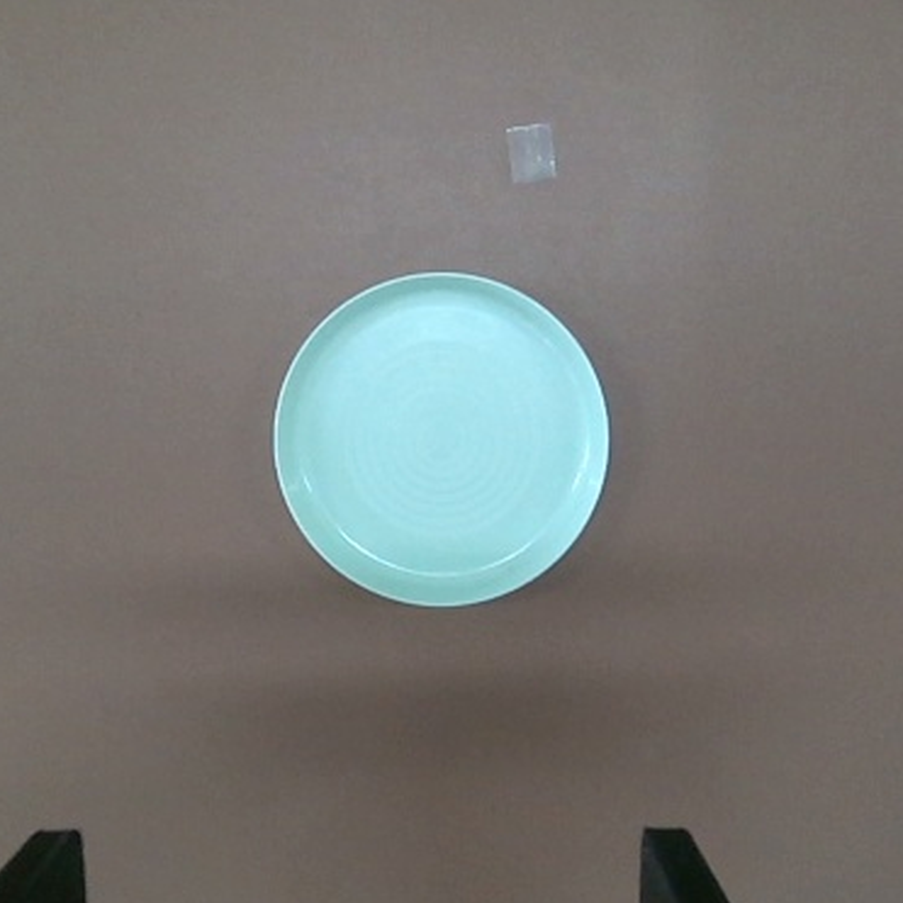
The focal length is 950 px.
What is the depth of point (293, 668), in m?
0.56
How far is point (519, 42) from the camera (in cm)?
50.7
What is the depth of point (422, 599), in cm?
54.0
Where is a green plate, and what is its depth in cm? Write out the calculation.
Pixel: (444, 439)
Opposite edges: (273, 440), (609, 440)
Span in the image = 609 - 273 = 336 px
True span ~ 18.7 cm
Distance = focal length * true span / span in the image = 950 * 18.7 / 336 = 52.9 cm
